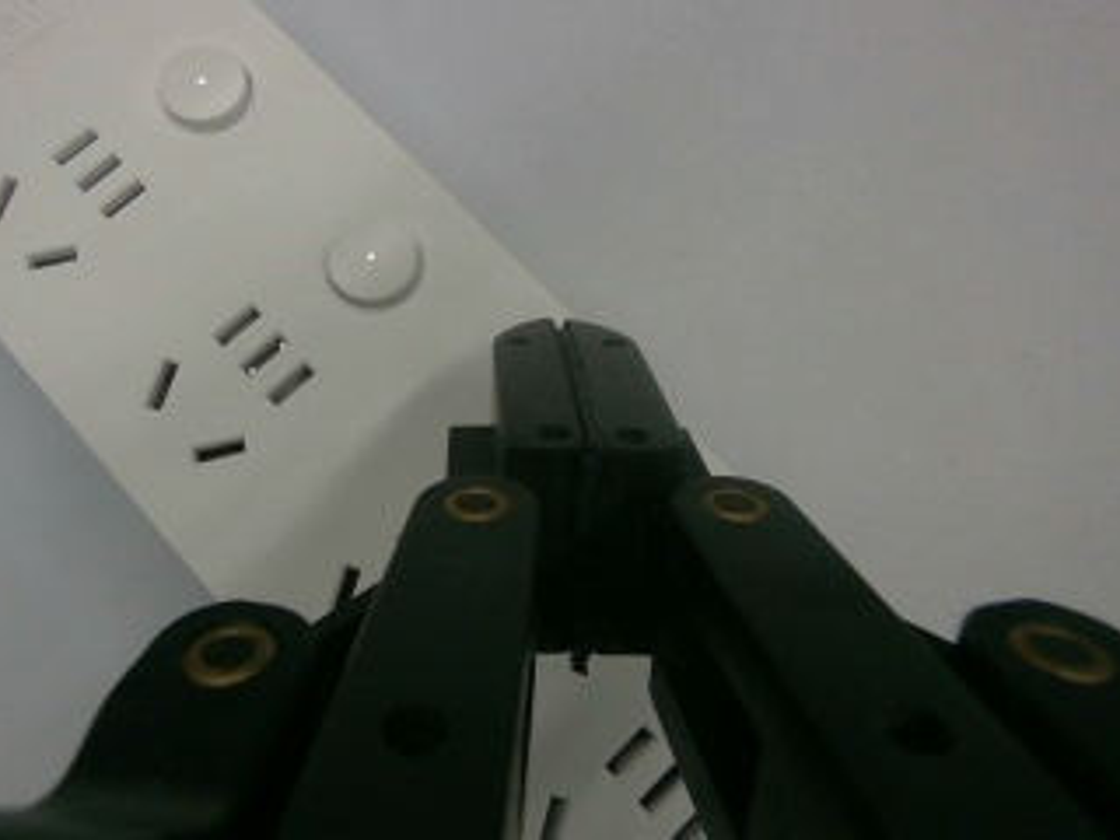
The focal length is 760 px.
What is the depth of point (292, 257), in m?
0.12
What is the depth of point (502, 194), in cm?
15.9
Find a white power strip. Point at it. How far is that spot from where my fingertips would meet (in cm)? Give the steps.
Where the fingertips would meet: pixel (572, 433), depth: about 11.2 cm
White power strip: pixel (250, 295), depth: about 12.0 cm
Ahead = object depth - fingertip depth = 12.0 - 11.2 = 0.8 cm
Right of the fingertips: about -5.0 cm
Down from the fingertips: about -2.2 cm
Total distance = sqrt(ahead^2 + right^2 + down^2) = sqrt(0.8^2 + (-5.0)^2 + (-2.2)^2) = 5.5 cm
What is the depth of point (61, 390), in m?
0.12
